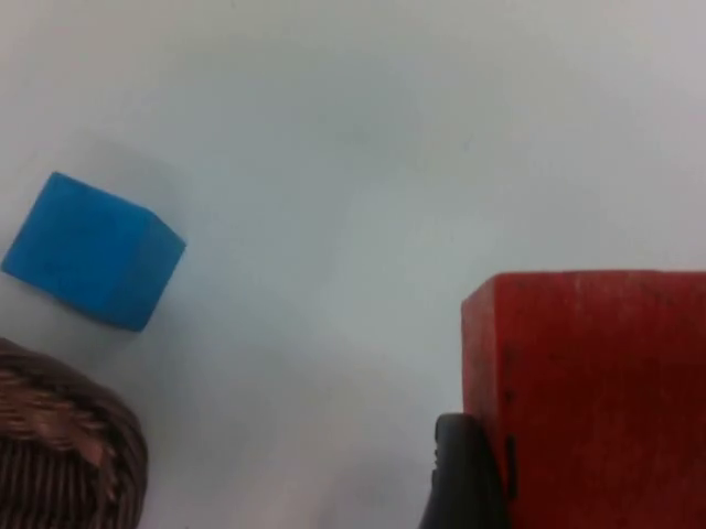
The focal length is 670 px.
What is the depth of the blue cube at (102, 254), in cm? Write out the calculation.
Actual span ≈ 6.6 cm
Opposite edges: (29, 217), (165, 286)
Span in pixels = √((165 - 29)² + (286 - 217)²) = 153 px
Distance from the camera = focal length · actual span / span in pixels = 670 · 6.6 / 153 = 28.9 cm
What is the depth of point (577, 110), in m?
0.338
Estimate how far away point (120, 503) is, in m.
0.240
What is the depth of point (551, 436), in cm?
9.0
